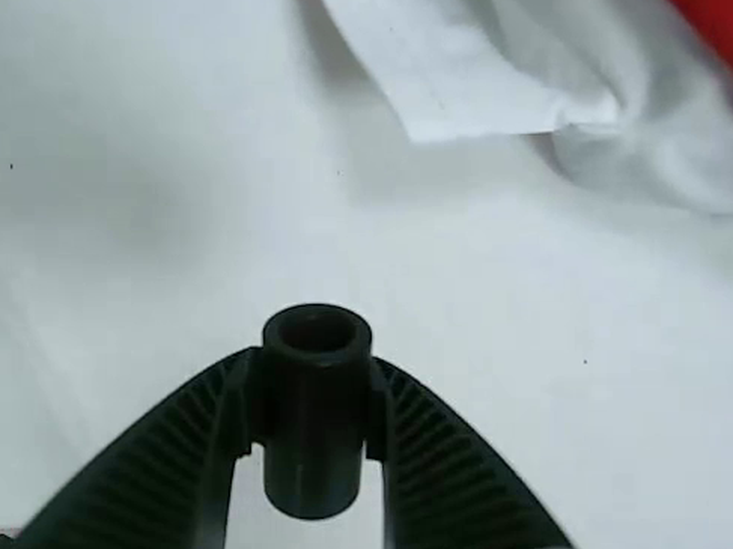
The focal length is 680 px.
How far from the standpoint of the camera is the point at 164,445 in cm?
10.4

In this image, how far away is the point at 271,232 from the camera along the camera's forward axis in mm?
191

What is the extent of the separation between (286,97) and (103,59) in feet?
0.157

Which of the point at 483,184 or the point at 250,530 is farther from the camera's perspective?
the point at 250,530

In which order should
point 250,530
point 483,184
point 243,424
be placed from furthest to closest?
1. point 250,530
2. point 483,184
3. point 243,424

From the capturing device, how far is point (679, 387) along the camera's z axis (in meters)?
0.214

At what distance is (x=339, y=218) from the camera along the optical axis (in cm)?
19.0

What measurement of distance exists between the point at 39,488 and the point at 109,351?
5.6cm

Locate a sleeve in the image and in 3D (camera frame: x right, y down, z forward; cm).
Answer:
(316, 436), at (-0.9, 3.1, 12.9)

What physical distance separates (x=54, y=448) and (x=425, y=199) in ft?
0.457

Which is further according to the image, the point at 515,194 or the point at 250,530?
the point at 250,530

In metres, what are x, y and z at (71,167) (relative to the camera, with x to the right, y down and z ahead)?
(-0.080, -0.029, 0.182)

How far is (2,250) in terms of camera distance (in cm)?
18.8

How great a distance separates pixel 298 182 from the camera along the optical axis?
7.33 inches

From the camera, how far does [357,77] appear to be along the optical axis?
0.178 meters

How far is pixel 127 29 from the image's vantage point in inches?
6.71

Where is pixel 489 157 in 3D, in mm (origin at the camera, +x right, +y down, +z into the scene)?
(34, -32, 187)

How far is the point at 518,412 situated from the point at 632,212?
6.9 centimetres
